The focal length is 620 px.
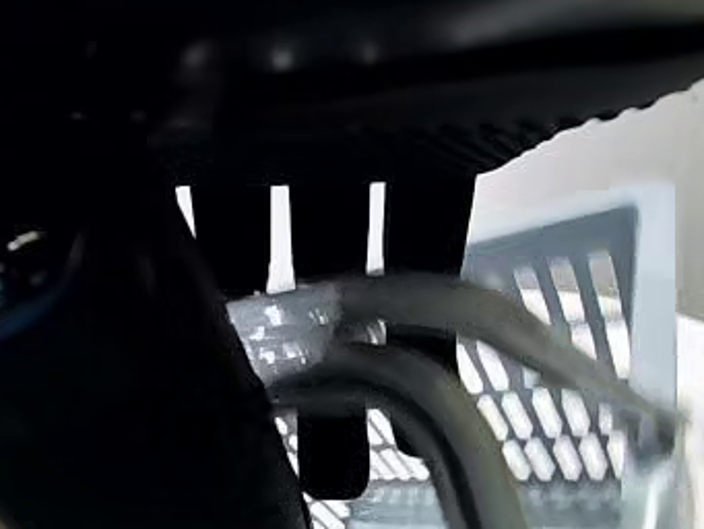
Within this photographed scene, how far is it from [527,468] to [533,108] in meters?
0.406

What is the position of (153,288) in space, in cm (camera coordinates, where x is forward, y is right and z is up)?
(5.4, -1.7, -0.2)

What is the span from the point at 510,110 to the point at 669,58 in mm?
13

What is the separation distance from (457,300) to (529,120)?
46 mm

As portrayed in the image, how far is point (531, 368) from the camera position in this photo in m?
0.142

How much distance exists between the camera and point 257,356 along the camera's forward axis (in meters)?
0.095

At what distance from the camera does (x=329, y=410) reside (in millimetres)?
107

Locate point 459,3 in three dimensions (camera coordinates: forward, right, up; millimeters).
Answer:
(53, 8, 19)

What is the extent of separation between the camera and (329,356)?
0.101 meters

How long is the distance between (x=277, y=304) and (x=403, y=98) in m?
0.044

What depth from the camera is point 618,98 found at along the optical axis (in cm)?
6.6

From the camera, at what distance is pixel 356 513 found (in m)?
0.477

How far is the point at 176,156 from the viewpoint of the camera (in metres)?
0.068

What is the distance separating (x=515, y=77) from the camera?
0.197 ft

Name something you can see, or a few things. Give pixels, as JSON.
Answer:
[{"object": "handle bar", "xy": [442, 397]}]
